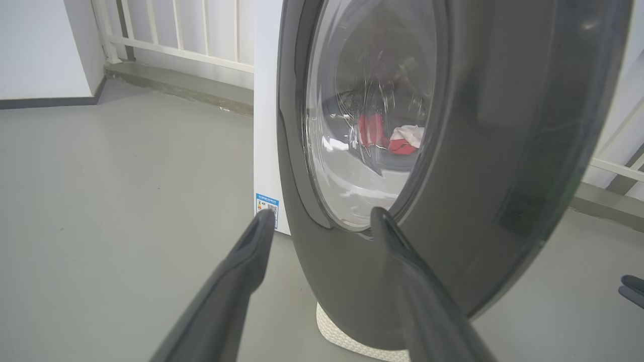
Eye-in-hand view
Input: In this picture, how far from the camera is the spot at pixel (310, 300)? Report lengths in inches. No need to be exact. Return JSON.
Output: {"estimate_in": 23}
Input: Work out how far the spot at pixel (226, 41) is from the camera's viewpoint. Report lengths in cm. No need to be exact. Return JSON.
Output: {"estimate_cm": 107}
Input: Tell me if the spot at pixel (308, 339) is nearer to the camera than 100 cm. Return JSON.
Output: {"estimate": true}
